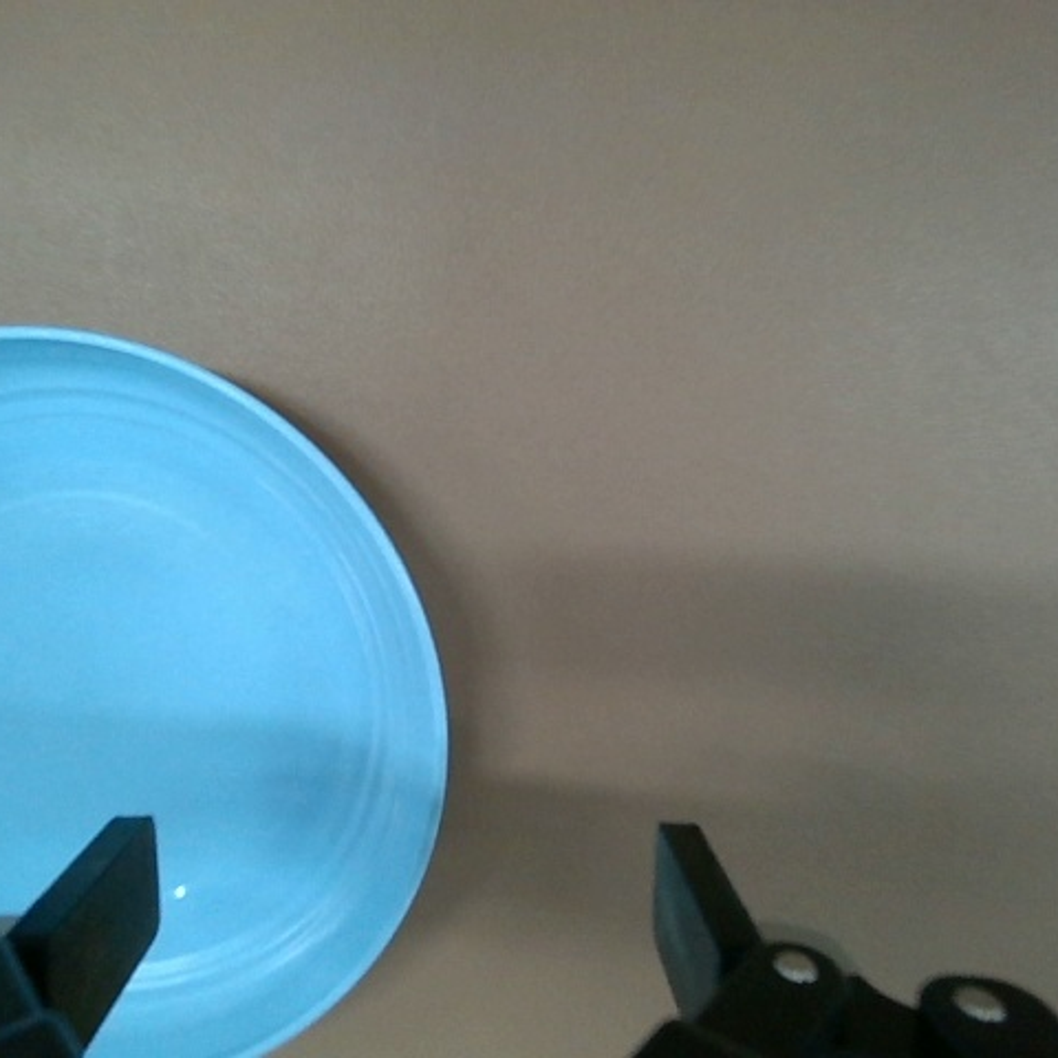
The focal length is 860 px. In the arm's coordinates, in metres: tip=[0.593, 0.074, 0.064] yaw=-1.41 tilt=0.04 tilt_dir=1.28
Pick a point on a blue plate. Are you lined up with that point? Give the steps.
Blue plate: pixel (47, 662)
Where the gripper would land: (434, 747)
Offset right in the image: about -0.105 m
Offset up in the image: about 0.019 m
Image right, in the arm's axes = (cos(yaw), sin(yaw)) = (cos(-1.41), sin(-1.41)) = (0.160, -0.987)
Image up, in the arm's axes = (-sin(yaw), cos(yaw)) = (0.987, 0.160)
Move = offset right * image right + offset up * image up = -0.105 * (0.160, -0.987) + 0.019 * (0.987, 0.160) = (0.002, 0.107) m
Target = tip + move = (0.593, 0.074) + (0.002, 0.107) = (0.595, 0.181) m
Distance to move = sqrt(0.002^2 + 0.107^2) = 0.107 m
Lined up (within 0.02 m)? 0.107 >= 0.02, so no
